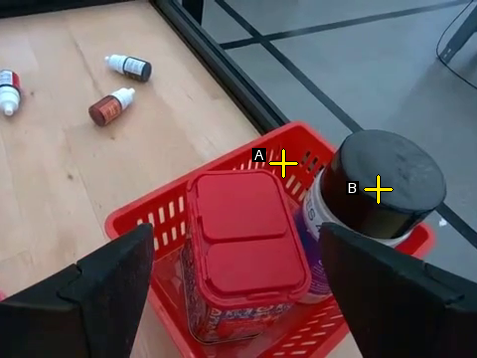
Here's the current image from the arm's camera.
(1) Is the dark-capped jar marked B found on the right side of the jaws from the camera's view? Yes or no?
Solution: Yes.
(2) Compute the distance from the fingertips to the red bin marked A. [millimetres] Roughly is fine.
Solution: Distance is 141mm.
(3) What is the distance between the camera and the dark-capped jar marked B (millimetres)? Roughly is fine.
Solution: The depth is 124mm.
